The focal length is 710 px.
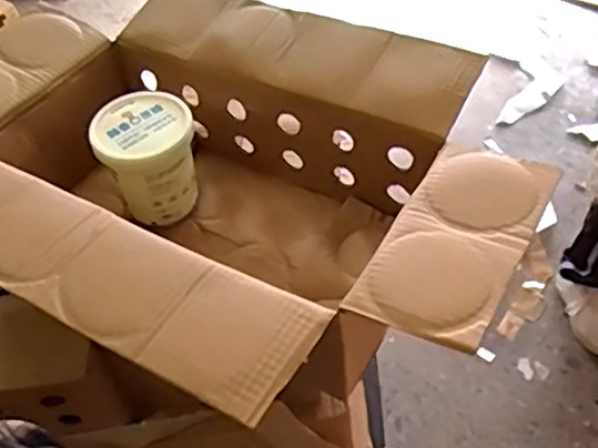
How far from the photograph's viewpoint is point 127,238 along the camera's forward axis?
68.1 centimetres

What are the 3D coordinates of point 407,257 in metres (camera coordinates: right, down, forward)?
(0.095, 0.029, 0.624)

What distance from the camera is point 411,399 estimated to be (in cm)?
155.3

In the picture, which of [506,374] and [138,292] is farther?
[506,374]

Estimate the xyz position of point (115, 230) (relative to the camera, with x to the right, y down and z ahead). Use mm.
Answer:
(-177, 5, 691)

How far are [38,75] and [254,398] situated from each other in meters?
0.533

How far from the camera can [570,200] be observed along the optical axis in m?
1.876

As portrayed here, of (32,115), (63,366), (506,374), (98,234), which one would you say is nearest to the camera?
(98,234)

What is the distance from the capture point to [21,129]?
87.1 centimetres

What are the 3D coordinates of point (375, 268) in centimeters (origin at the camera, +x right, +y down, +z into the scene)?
(6.7, 3.9, 62.6)

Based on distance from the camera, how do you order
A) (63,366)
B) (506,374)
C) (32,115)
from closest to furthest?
(63,366)
(32,115)
(506,374)

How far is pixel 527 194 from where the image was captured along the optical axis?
66.7cm

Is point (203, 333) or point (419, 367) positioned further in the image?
point (419, 367)

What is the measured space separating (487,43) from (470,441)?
4.582 ft

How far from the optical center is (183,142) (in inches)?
31.95

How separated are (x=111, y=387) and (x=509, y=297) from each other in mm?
1127

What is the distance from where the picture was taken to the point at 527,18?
2336 millimetres

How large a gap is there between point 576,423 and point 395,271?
3.496 ft

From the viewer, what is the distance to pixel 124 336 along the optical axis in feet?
1.975

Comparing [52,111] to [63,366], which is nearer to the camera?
[63,366]

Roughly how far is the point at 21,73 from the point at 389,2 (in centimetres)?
188.1

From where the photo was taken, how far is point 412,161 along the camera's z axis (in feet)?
2.577

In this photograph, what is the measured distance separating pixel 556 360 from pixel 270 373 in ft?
3.876
